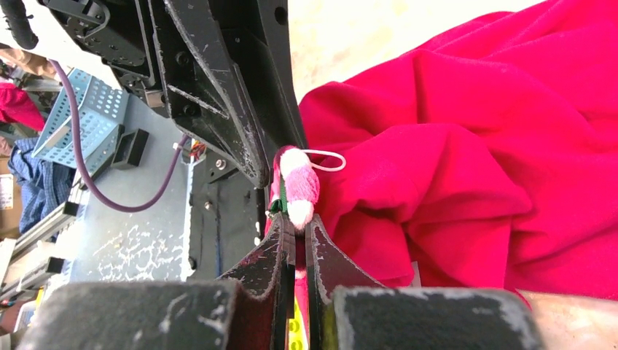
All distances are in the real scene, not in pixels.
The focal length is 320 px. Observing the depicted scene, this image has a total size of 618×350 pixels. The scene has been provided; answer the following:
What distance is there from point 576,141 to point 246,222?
11.33 inches

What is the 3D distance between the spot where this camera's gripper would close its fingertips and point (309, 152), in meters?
0.034

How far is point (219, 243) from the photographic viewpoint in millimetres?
359

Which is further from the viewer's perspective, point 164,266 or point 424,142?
point 164,266

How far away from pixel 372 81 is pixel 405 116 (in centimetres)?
3.8

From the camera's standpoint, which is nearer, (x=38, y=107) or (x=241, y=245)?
(x=241, y=245)

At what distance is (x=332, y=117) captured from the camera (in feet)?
0.759

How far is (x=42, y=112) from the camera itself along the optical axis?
2264 mm

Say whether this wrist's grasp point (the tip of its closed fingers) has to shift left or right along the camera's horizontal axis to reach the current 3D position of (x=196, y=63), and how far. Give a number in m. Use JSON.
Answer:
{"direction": "left", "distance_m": 0.057}

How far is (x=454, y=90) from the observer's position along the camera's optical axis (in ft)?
0.727

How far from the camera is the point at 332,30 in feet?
1.242

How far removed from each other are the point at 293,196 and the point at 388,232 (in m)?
0.071

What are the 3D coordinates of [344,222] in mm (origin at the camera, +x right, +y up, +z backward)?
(19, -25, -175)

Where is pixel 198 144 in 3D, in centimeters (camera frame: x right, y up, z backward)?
(-15.8, 4.7, -45.0)

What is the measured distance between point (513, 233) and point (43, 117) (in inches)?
114.71

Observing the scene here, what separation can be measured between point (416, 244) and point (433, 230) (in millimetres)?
16

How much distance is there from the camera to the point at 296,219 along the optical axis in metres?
0.127

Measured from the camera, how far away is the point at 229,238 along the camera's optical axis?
35.3cm

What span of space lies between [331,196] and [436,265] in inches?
3.47

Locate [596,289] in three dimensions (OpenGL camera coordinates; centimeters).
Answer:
(14.3, -5.6, -15.6)

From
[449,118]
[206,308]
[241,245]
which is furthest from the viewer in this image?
[241,245]

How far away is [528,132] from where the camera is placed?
0.204 meters

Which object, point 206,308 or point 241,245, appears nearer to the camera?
point 206,308

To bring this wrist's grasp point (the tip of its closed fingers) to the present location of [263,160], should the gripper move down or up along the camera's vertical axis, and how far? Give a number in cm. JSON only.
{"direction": "up", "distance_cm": 2.8}

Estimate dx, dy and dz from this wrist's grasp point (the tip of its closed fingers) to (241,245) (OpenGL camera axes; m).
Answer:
(-0.069, -0.053, -0.190)

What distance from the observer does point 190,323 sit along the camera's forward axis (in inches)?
1.22

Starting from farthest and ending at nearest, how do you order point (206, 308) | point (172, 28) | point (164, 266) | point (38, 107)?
1. point (38, 107)
2. point (164, 266)
3. point (172, 28)
4. point (206, 308)
